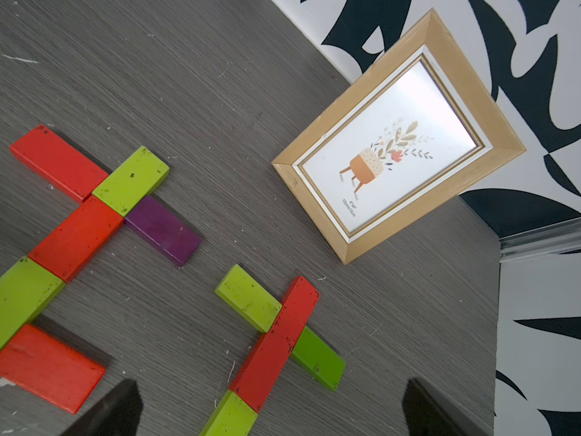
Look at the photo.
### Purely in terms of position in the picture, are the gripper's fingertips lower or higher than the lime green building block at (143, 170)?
Lower.

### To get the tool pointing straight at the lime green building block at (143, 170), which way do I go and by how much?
Left: 11.9 centimetres, up: 2.8 centimetres.

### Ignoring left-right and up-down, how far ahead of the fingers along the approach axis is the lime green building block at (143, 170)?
17.4 centimetres.

